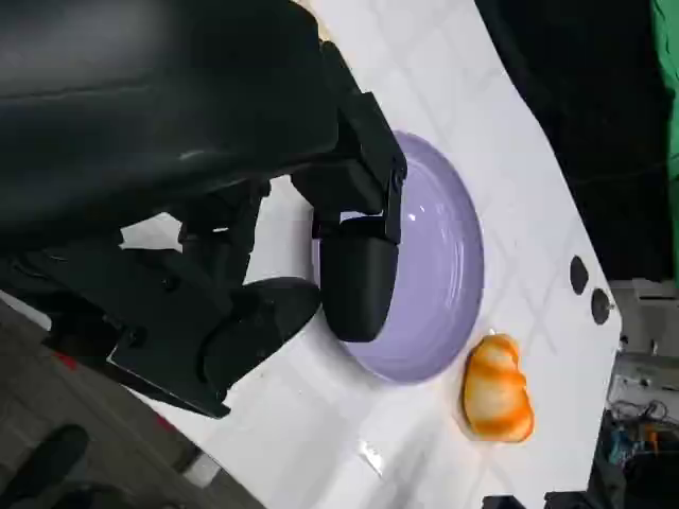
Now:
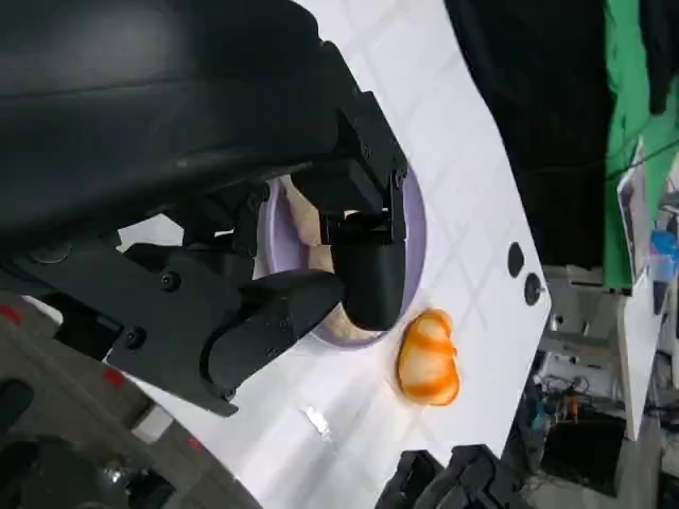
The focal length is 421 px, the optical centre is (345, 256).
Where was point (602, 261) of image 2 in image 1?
[672, 271]
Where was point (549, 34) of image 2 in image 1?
[589, 37]
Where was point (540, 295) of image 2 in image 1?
[610, 313]
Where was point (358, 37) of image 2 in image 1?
[394, 52]
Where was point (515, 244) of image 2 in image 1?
[576, 258]
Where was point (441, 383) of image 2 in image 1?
[513, 417]
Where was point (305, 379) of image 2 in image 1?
[363, 419]
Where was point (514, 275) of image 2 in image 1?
[578, 292]
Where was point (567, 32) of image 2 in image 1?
[610, 32]
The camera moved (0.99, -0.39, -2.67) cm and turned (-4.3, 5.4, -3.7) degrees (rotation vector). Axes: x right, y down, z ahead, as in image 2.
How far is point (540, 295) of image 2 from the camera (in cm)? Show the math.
Same point in image 1: (610, 313)
Lens distortion: small
With the camera's turn undone = (610, 313) rotated by (4.3, -5.4, 3.7) degrees = (553, 294)
Disparity in x = 553 - 540 = 13 px
Pixels from centre = 553 - 345 = 208 px
Depth = (focal length × move right - pixels from centre × move ahead) / disparity = (421 × 0.99 - 208 × (-2.67)) / 13 = (416.79 - (-555.36)) / 13 = 972.15 / 13 = 74.8 cm
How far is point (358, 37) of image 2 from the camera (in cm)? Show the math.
Same point in image 1: (394, 52)
Lens distortion: small
With the camera's turn undone = (394, 52) rotated by (4.3, -5.4, 3.7) degrees = (370, 16)
Disparity in y = 16 - 37 = -21 px
Pixels from centre = 16 - 256 = -240 px
Depth = (focal length × move down - pixels from centre × move ahead) / disparity = (421 × (-0.39) - (-240) × (-2.67)) / (-21) = (-164.19 - 640.8) / (-21) = -804.99 / (-21) = 38.3 cm
